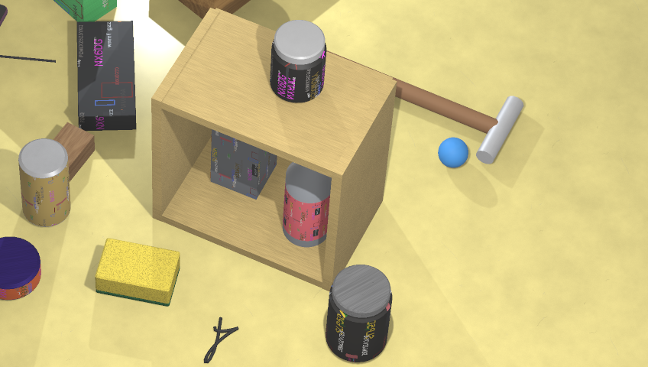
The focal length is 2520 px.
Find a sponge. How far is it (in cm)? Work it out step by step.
Position in the image: (137, 272)
Edge pixels: (99, 264), (176, 279)
Apparent size = √((176 - 99)² + (279 - 264)²) = 78 px
Physical size ≈ 10.6 cm
Depth = focal length × physical size / apparent size = 2520 × 10.6 / 78 = 342.5 cm
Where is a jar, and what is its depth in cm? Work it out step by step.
Position in the image: (298, 61)
Edge pixels: (295, 102), (300, 20)
Apparent size = √((300 - 295)² + (102 - 20)²) = 82 px
Physical size ≈ 10.9 cm
Depth = focal length × physical size / apparent size = 2520 × 10.9 / 82 = 335.0 cm
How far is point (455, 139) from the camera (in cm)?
351.9
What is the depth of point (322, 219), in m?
3.39
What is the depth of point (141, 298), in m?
3.38
